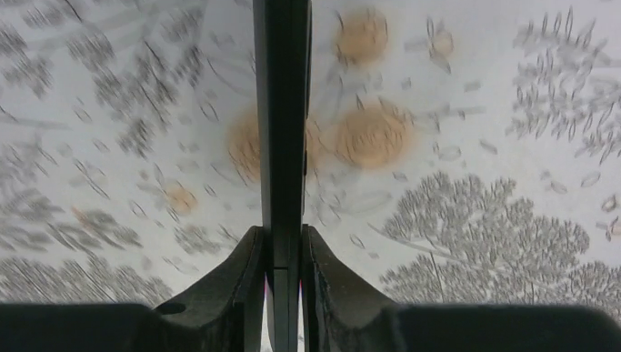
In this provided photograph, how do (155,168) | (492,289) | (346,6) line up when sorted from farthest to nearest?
1. (492,289)
2. (155,168)
3. (346,6)

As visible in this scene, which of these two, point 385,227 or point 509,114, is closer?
point 509,114

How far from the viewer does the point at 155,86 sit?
160mm

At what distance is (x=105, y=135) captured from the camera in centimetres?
16.9

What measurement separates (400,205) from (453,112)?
45 mm

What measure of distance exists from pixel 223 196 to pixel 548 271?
0.16 metres

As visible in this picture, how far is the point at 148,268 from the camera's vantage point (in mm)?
198

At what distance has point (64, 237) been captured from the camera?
19.2 cm

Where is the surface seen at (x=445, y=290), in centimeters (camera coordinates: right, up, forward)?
(6.6, -5.6, 19.6)

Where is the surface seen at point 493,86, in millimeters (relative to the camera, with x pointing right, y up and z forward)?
(70, 34, 156)

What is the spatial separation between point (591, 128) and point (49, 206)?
9.56 inches

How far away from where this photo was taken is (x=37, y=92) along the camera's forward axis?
162 millimetres

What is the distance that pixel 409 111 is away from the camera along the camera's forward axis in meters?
0.16

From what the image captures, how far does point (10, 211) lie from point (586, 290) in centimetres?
28.5

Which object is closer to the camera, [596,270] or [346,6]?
[346,6]

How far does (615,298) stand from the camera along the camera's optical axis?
0.637 feet

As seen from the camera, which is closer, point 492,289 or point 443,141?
point 443,141

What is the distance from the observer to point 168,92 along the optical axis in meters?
0.16

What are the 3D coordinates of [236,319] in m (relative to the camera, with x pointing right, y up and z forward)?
(-0.012, -0.024, 0.065)

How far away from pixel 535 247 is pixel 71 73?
0.714ft

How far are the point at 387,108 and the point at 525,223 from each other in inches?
3.24

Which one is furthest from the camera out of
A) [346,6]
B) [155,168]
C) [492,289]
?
[492,289]

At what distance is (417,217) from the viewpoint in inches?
7.08
